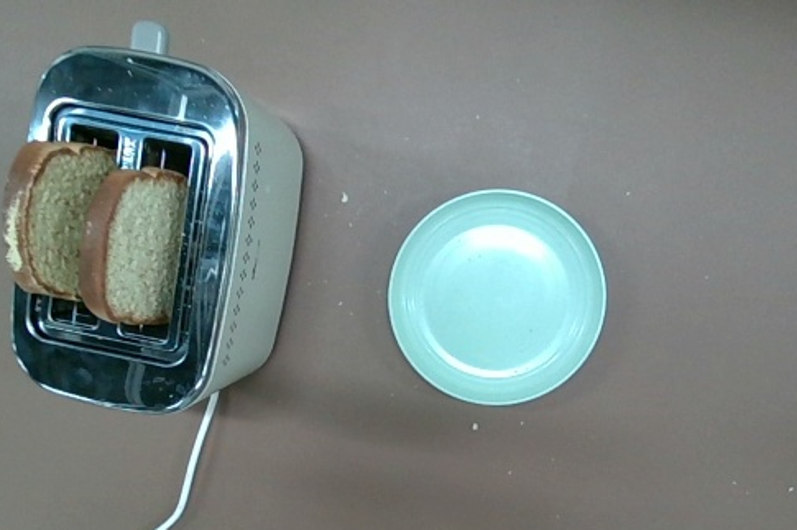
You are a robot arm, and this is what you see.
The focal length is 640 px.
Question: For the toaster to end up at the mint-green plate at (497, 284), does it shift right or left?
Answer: Right.

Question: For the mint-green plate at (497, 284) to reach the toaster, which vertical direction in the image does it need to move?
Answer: Up.

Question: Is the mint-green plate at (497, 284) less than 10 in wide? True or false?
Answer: True.

